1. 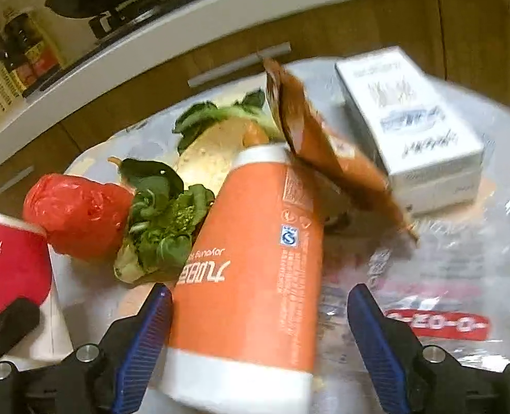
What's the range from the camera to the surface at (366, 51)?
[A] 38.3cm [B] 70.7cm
A
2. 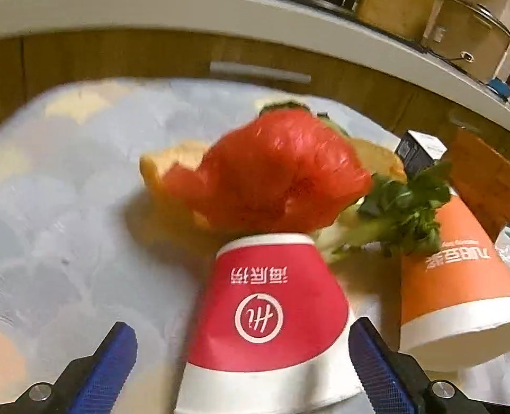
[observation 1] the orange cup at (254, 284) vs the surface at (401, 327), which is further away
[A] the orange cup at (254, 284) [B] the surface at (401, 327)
A
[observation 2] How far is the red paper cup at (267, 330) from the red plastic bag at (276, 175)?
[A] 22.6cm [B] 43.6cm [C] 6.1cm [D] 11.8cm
C
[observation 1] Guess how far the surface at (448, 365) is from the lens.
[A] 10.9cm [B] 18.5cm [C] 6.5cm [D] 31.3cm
C
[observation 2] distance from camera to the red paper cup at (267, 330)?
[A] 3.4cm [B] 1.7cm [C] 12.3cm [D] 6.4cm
C
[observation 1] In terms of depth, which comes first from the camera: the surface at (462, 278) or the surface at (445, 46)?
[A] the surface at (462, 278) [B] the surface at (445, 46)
A
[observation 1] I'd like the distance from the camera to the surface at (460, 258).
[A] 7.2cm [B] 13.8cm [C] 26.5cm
B
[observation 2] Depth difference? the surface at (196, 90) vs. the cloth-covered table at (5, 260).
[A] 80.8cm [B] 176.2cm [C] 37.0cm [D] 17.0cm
D
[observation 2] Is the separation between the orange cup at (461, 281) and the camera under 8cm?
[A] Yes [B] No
B
